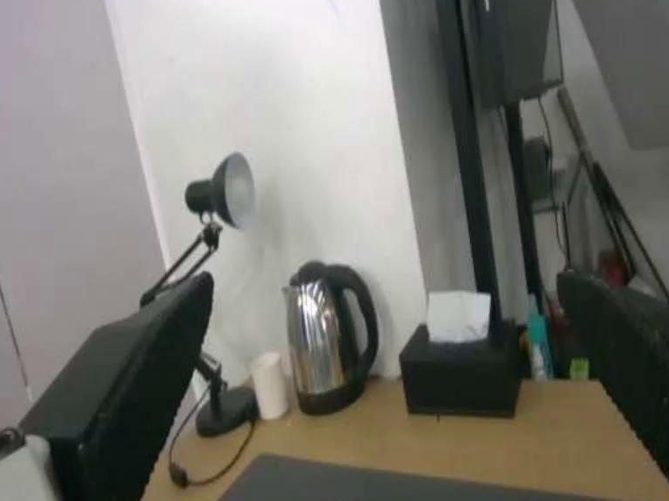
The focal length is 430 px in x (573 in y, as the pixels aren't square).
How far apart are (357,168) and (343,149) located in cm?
4.5

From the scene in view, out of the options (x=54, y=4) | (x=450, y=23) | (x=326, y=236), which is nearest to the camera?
(x=450, y=23)

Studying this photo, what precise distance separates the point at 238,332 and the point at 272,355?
1.003ft

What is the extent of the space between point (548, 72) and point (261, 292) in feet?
2.888

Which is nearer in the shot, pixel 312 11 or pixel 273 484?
pixel 273 484

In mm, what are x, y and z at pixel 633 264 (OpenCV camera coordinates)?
(1768, 62, 2447)

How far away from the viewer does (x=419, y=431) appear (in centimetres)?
77.1

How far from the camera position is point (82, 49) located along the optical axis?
1.184m

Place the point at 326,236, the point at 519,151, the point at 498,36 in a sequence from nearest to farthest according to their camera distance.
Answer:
the point at 498,36, the point at 326,236, the point at 519,151

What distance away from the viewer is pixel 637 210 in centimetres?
265.0

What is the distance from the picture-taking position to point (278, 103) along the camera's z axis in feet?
3.259

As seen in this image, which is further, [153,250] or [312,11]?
[153,250]

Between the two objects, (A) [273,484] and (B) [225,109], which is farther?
(B) [225,109]

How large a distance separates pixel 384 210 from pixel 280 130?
29.6 cm

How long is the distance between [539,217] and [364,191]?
43.30 inches

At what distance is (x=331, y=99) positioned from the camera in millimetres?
913

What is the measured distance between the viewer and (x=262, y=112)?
1027 millimetres

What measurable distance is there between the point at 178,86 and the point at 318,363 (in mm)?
694

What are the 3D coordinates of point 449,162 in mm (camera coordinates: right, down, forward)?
(275, -155, 1006)

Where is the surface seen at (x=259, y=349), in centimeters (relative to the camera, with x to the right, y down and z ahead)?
(-20.5, 21.0, 120.7)

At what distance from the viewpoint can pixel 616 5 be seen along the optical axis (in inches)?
54.00

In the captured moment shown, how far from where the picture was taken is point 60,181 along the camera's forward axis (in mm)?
1123

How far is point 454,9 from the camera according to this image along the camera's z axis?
0.842 meters
